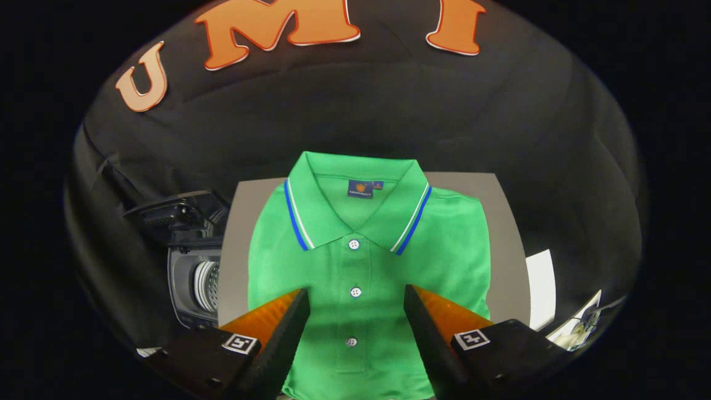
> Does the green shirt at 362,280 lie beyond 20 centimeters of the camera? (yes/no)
no
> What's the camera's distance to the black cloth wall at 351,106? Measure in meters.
Its depth is about 0.511 meters.
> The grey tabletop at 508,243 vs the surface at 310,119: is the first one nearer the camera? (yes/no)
yes
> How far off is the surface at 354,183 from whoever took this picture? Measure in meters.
About 0.243 meters from the camera.
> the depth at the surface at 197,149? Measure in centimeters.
About 56.3 centimeters.
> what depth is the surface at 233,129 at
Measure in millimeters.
It's about 524 millimeters away.
